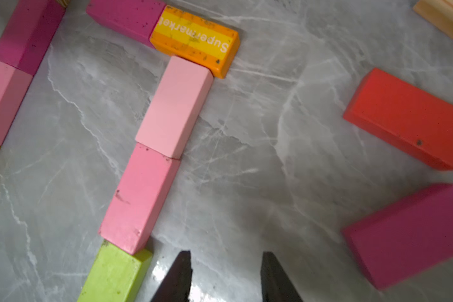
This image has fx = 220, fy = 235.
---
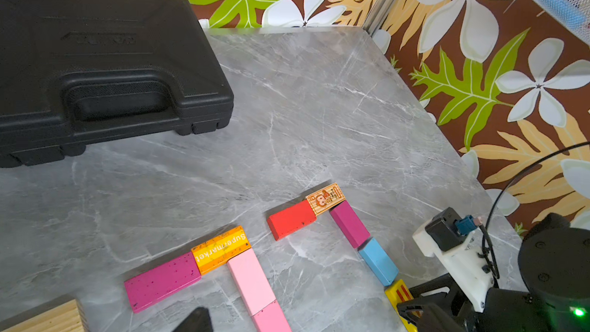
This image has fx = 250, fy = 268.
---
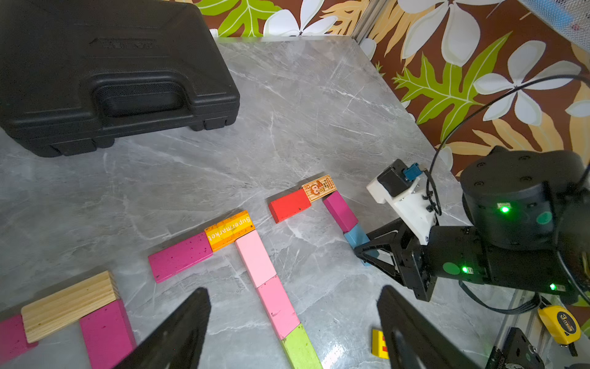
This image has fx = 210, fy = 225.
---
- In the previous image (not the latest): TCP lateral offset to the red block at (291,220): left: 1 in
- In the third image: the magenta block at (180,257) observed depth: 9 in
